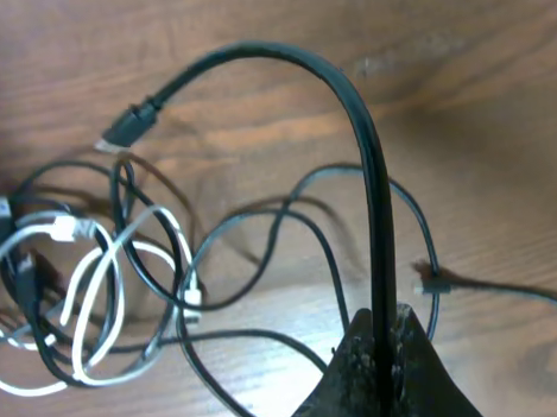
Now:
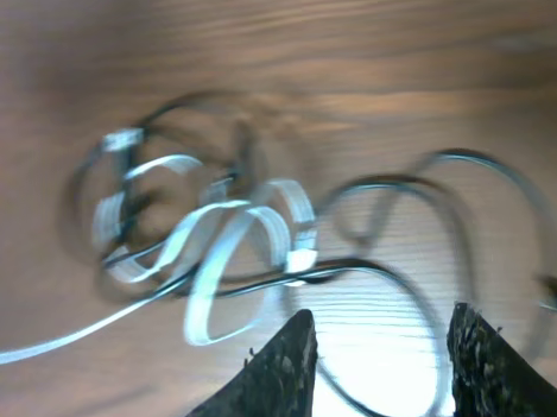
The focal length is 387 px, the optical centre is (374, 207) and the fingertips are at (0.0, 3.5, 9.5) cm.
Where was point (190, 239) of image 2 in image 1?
[81, 293]
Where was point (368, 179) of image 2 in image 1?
[253, 207]
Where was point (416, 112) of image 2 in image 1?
[292, 137]
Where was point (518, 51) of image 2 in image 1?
[376, 70]
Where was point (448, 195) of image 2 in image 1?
[326, 209]
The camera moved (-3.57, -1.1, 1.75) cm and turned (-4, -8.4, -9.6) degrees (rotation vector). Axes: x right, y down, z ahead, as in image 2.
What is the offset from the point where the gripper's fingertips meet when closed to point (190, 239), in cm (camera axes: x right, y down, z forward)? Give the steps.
Match in image 1: (81, 293)
Lens distortion: small, but the parallax is too slight for a reliable depth
Depth by eye: about 28.4 cm
Right of the camera = (x - centre x) * depth / focal length = (190 - 374) * 28.4 / 387 = -13.5 cm
Down from the camera = (y - centre y) * depth / focal length = (239 - 207) * 28.4 / 387 = 2.3 cm
From the fingertips = (right, down, depth) - fingertips = (-13.5, 2.3, 28.4) - (0.0, 3.5, 9.5) = (-13.5, -1.2, 18.9) cm
Would closing now pinch that exact spot? no
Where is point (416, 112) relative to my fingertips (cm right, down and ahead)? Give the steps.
Match in image 1: (292, 137)
Lens distortion: small
With the camera's turn undone = (292, 137) rotated by (4, 8.4, 9.6) degrees = (364, 102)
Shift in x = 364 - 416 = -52 px
Pixels from centre = 364 - 374 = -10 px
Depth = (focal length * move right - pixels from centre * move ahead) / shift = (387 * (-3.57) - (-10) * 1.75) / (-52) = (-1381.59 - (-17.5)) / (-52) = -1364.09 / (-52) = 26.2 cm
Right of the camera = (x - centre x) * depth / focal length = (416 - 374) * 26.2 / 387 = 2.8 cm
Down from the camera = (y - centre y) * depth / focal length = (112 - 207) * 26.2 / 387 = -6.4 cm
From the fingertips = (right, down, depth) - fingertips = (2.8, -6.4, 26.2) - (0.0, 3.5, 9.5) = (2.8, -9.9, 16.7) cm
Would closing now pinch that exact spot? no
